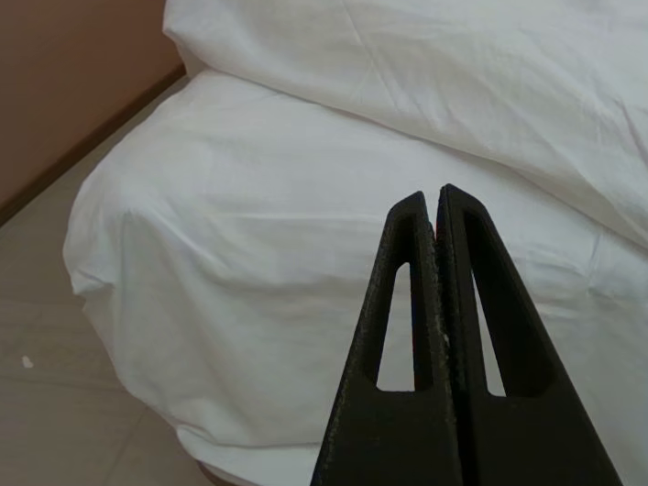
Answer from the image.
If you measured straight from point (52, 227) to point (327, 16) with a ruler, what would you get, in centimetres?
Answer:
108.9 cm
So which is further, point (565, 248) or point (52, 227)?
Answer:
point (52, 227)
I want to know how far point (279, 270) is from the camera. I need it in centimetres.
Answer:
44.9 cm
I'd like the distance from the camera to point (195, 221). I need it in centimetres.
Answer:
45.8 cm
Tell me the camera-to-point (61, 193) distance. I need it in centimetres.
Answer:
157.0 cm
